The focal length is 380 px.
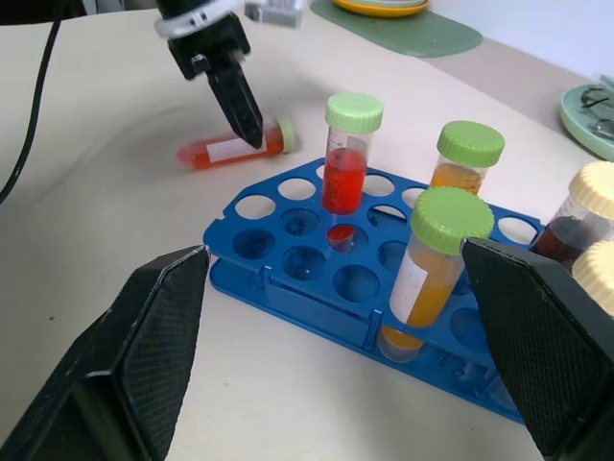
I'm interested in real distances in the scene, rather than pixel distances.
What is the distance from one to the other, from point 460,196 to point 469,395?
124 millimetres

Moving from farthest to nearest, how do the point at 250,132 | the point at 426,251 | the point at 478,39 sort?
the point at 478,39, the point at 250,132, the point at 426,251

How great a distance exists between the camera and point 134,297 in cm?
6.7

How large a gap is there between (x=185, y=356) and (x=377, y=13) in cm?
72.7

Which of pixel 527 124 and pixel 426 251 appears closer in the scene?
pixel 426 251

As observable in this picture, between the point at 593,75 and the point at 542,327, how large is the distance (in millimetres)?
665

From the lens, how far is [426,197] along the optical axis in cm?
16.6

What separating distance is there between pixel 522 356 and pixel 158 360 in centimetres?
6.9

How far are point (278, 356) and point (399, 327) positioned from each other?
0.254 feet

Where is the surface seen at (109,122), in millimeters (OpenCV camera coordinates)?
(-206, -116, 402)

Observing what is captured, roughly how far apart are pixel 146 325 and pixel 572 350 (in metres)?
0.071

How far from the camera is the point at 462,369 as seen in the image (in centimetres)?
22.8

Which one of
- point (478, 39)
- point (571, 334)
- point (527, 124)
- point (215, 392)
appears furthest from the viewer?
point (478, 39)

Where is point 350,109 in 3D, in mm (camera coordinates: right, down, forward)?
(28, -70, 217)

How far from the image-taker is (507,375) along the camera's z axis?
0.257ft

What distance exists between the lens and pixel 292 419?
20.8 cm

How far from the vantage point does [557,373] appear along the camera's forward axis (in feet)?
0.212

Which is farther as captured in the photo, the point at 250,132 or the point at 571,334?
the point at 250,132

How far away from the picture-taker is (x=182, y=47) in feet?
0.938

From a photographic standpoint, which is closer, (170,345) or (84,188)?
(170,345)

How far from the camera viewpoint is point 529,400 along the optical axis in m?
0.072

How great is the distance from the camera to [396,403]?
21.7 centimetres

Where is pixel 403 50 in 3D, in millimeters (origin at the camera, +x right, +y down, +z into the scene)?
(159, -283, 589)
